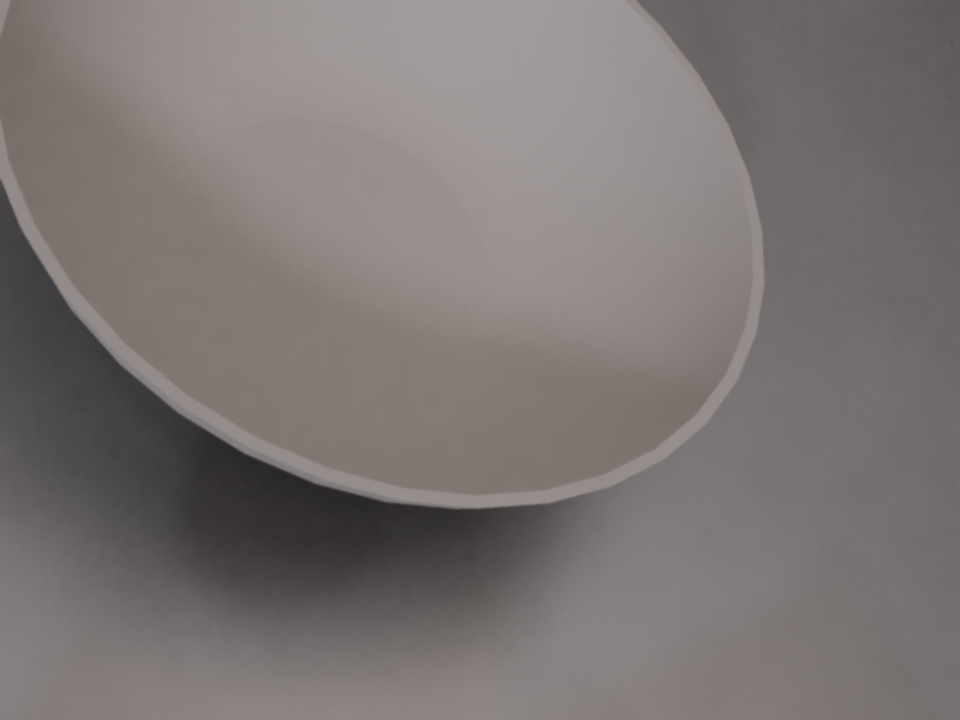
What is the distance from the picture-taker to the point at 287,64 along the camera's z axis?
0.49 metres

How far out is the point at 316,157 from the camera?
48.0 centimetres

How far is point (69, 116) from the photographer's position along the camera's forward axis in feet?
1.43

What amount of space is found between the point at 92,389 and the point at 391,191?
0.10 metres

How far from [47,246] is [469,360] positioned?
12.0 cm

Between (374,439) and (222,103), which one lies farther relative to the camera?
(222,103)

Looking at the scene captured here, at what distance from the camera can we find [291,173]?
0.47m

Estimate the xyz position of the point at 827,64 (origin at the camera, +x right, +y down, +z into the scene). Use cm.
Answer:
(10.8, -9.2, 58.8)

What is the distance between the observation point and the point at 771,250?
0.53 meters

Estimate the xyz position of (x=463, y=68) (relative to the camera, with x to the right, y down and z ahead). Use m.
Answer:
(-0.004, -0.077, 0.501)

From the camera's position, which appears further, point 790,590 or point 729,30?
point 729,30

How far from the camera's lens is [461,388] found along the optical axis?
1.500 feet

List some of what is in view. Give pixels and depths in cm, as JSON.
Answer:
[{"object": "bowl", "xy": [392, 230], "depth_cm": 47.7}]

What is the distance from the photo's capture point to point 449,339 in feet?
1.52

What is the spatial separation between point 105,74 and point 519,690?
0.17 m

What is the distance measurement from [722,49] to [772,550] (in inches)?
6.76

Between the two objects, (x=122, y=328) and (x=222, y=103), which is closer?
(x=122, y=328)

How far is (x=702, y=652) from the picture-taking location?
0.45 m
